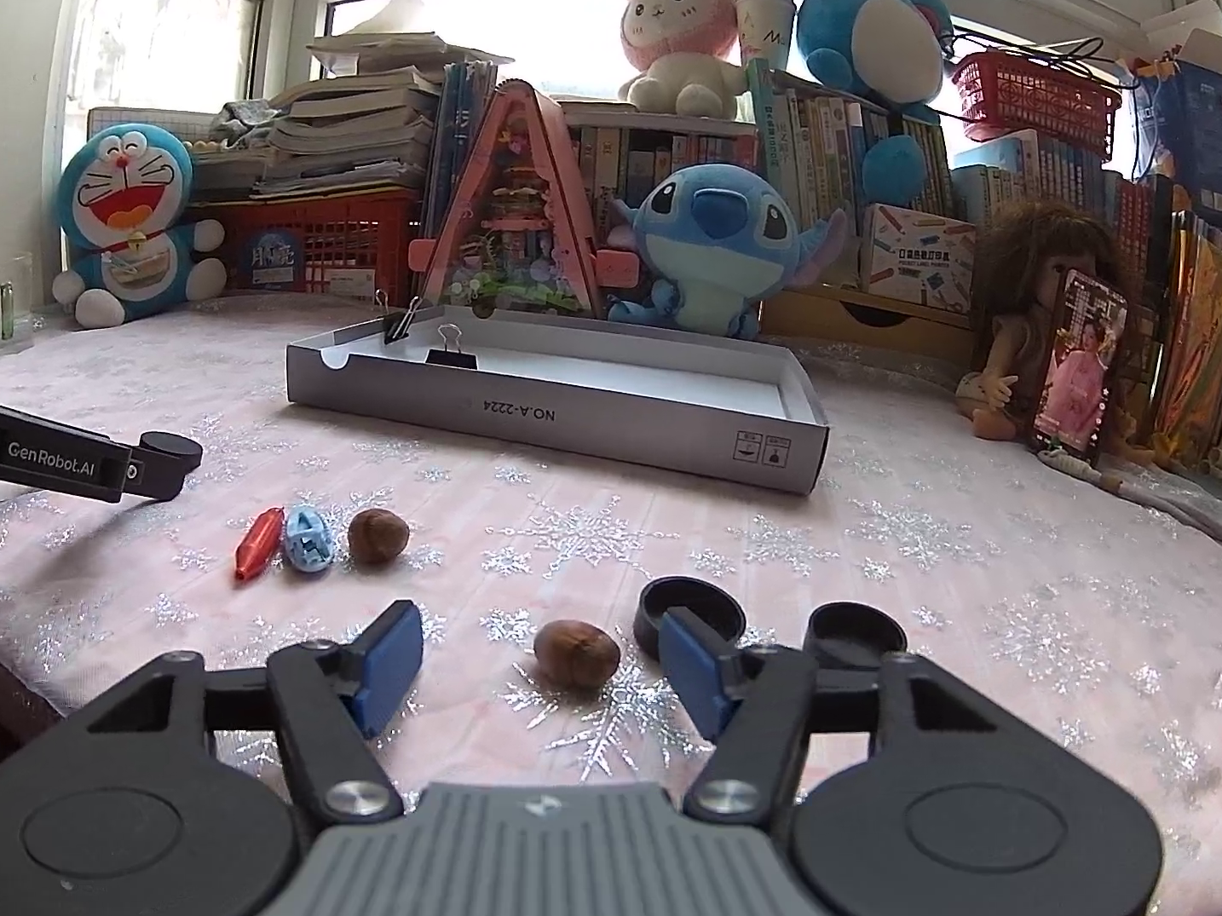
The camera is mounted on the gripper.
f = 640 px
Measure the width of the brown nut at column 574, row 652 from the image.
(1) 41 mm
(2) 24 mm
(2) 24 mm
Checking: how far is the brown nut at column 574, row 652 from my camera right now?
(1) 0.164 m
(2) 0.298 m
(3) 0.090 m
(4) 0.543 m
(1) 0.164 m
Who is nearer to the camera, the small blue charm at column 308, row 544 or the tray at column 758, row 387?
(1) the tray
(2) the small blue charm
(2) the small blue charm
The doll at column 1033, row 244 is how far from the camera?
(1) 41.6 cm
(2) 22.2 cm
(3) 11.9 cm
(1) 41.6 cm
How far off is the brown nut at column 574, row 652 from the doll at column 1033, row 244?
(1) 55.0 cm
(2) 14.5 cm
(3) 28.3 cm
(1) 55.0 cm
